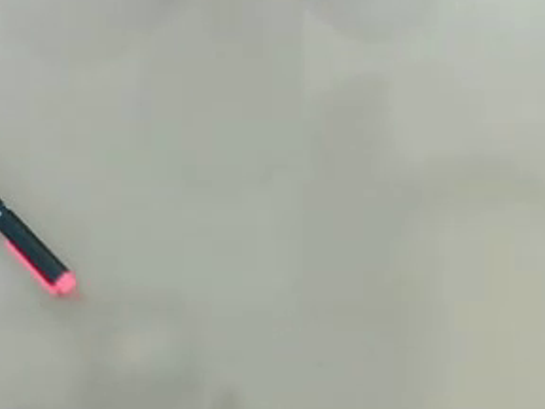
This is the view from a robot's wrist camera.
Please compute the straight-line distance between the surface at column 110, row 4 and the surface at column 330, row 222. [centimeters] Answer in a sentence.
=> In the real scene, the surface at column 110, row 4 and the surface at column 330, row 222 are separated by 15.9 cm, point to point.
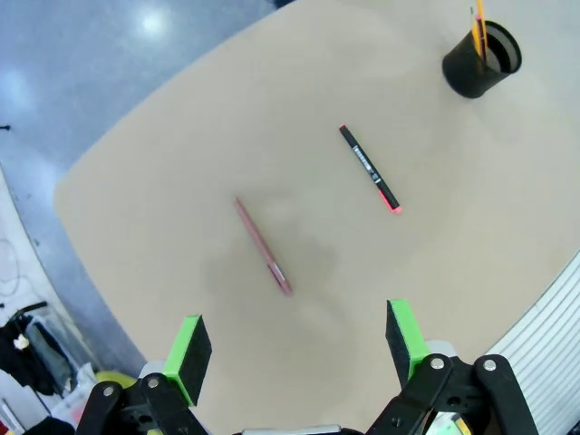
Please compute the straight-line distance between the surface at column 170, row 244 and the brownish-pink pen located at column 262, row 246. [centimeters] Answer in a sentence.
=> In the real scene, the surface at column 170, row 244 and the brownish-pink pen located at column 262, row 246 are separated by 12.6 cm, point to point.
